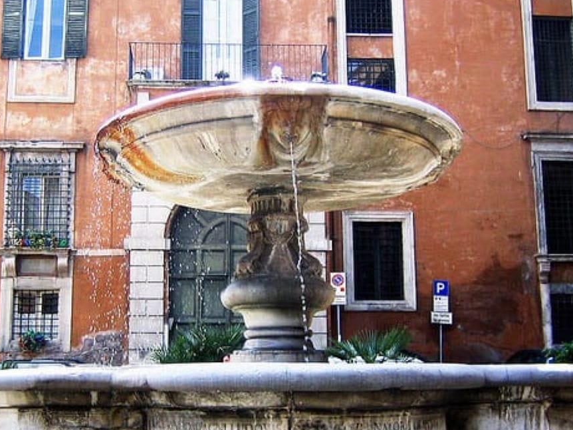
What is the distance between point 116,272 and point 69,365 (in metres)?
4.07

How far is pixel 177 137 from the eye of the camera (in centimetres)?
543

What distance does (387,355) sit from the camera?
33.2 ft

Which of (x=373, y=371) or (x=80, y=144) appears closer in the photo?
(x=373, y=371)

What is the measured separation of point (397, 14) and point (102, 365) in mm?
9827

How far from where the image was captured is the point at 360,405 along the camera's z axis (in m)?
3.49

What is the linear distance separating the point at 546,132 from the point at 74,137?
10115 mm

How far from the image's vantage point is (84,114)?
1692 centimetres

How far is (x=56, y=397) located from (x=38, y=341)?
1254 centimetres

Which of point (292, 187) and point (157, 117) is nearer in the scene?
point (157, 117)

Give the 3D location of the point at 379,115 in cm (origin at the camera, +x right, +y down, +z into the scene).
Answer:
(59, -64, 524)

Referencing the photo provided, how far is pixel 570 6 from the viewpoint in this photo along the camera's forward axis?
1869 cm

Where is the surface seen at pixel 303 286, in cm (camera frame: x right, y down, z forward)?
(12, 52, 586)

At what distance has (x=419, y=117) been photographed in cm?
541

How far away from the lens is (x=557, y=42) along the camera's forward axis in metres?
18.6

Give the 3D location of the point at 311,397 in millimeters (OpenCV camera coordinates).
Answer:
(106, 781, 3430)

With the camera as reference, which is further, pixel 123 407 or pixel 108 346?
pixel 108 346

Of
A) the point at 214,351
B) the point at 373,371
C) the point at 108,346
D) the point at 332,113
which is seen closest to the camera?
the point at 373,371

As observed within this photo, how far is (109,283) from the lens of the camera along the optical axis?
16.2 metres

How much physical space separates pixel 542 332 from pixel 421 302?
259cm

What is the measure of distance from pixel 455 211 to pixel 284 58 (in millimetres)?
4877

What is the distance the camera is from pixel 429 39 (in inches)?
709

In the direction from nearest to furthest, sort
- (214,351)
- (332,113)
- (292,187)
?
(332,113) → (292,187) → (214,351)
